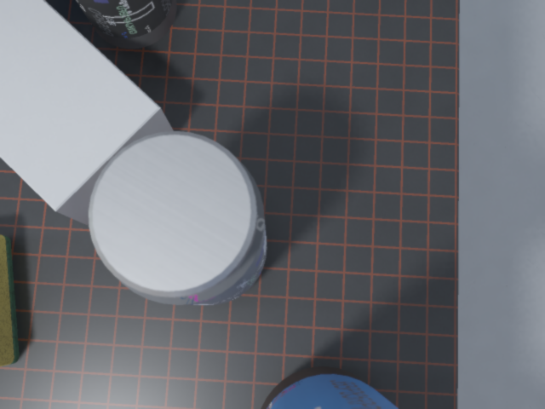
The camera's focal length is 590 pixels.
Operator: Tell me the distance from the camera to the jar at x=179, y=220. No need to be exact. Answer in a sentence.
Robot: The jar at x=179, y=220 sits 8 inches from the camera.
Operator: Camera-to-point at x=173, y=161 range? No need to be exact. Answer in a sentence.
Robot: The point at x=173, y=161 has a depth from the camera of 8 inches.
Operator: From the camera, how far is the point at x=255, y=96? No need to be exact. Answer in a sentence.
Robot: In this image, the depth of the point at x=255, y=96 is roughly 14 inches.
